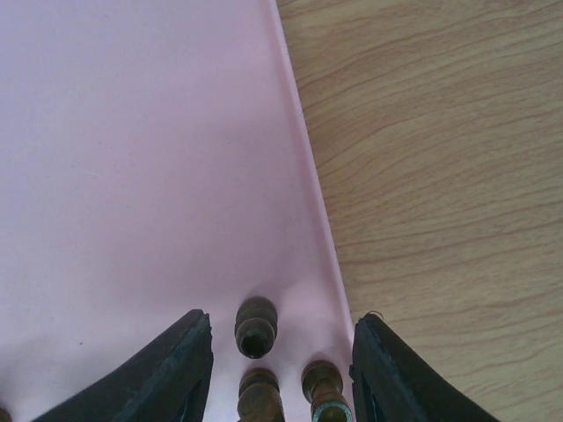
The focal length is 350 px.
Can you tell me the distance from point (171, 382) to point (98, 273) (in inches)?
3.67

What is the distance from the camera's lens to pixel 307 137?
0.14m

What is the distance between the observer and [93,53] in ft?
0.49

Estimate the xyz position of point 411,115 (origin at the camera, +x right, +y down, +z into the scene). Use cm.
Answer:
(5.9, -4.4, 15.7)

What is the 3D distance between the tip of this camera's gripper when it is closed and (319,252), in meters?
0.06

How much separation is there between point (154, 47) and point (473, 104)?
14.8 centimetres

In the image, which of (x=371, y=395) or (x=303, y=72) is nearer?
(x=371, y=395)

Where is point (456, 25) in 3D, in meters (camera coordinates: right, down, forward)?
(0.083, -0.088, 0.162)

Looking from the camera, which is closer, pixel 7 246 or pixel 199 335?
pixel 199 335

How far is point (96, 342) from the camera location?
0.458 ft

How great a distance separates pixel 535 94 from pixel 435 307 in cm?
11.2

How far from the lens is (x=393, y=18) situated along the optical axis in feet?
0.53

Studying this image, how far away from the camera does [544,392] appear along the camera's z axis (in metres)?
0.15

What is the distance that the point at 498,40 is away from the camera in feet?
0.54

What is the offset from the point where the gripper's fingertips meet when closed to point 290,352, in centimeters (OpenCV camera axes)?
(0.3, 2.6, 4.9)

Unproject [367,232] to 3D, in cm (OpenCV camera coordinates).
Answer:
(3.8, 1.0, 15.2)

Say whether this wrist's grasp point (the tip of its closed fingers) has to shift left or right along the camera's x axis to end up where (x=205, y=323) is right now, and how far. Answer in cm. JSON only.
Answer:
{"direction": "left", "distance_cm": 2.1}

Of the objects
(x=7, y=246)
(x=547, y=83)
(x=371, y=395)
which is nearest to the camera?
(x=371, y=395)

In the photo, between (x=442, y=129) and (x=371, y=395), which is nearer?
(x=371, y=395)

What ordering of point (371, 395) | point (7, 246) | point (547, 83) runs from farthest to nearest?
point (547, 83), point (7, 246), point (371, 395)

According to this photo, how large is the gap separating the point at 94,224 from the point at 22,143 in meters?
0.05

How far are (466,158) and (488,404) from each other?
110 mm

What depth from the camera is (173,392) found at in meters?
0.07

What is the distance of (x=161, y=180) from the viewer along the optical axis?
0.479 feet

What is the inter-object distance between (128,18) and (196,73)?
3.9 centimetres

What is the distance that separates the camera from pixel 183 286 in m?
0.14

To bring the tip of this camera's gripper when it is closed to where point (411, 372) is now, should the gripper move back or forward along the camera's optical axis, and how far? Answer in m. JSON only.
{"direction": "back", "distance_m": 0.033}
